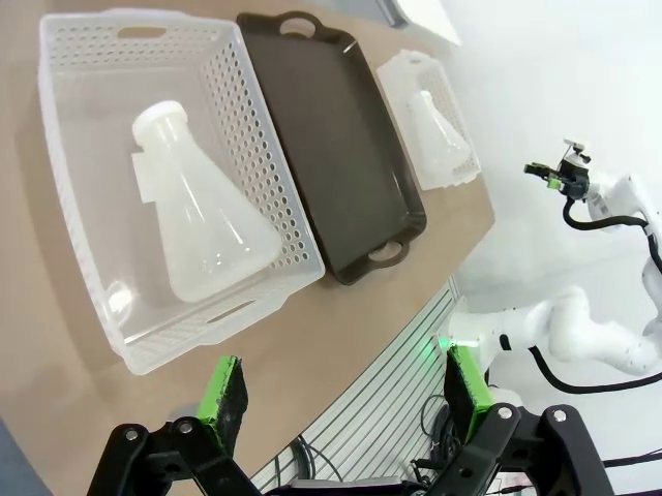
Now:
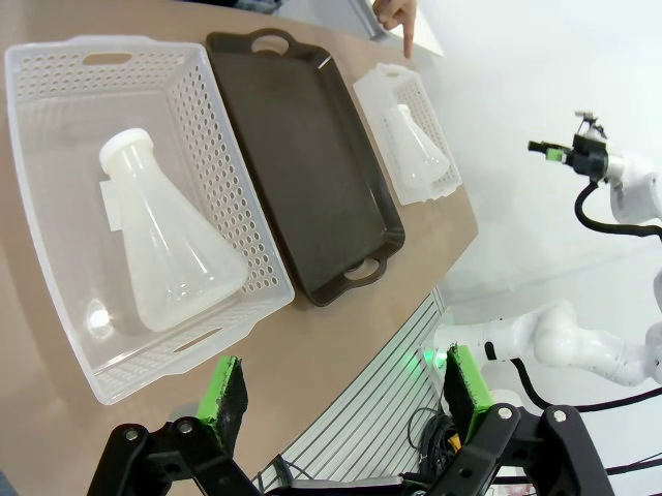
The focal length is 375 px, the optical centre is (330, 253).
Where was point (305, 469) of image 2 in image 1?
[322, 451]
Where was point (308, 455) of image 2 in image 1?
[325, 437]
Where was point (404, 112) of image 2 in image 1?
[427, 98]
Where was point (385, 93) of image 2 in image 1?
[408, 79]
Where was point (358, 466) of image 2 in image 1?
[372, 450]
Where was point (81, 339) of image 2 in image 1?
[112, 310]
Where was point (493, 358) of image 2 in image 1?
[508, 348]
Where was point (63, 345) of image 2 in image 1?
[91, 316]
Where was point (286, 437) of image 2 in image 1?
[309, 415]
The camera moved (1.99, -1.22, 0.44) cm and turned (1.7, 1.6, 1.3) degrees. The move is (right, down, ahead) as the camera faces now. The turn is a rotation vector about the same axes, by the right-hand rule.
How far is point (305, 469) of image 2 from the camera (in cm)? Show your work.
Match in image 1: (322, 451)
Lens distortion: too large to triangulate
Depth ≈ 59.0 cm
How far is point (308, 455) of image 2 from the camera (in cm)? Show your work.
Match in image 1: (325, 437)
Lens distortion: too large to triangulate
Depth ≈ 60.4 cm
